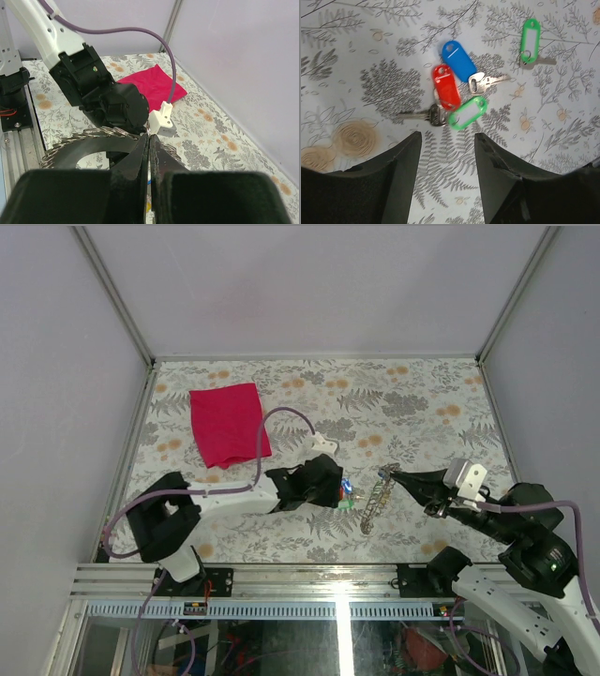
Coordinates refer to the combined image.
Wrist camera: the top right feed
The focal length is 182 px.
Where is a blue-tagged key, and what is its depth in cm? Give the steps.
Position in the image: (459, 61)
Edge pixels: (445, 44), (470, 75)
Span in the image = sqrt((470 - 445)^2 + (75 - 44)^2) = 40 px
Physical span ≈ 4.0 cm
Depth = focal length * physical span / span in the image = 182 * 4.0 / 40 = 18.2 cm
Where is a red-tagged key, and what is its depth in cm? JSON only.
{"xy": [446, 86], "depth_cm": 18.5}
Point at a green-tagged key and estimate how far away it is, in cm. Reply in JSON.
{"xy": [467, 112], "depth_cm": 20.0}
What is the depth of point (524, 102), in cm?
22.1
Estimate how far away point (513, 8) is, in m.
0.195
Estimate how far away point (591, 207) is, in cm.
3.3
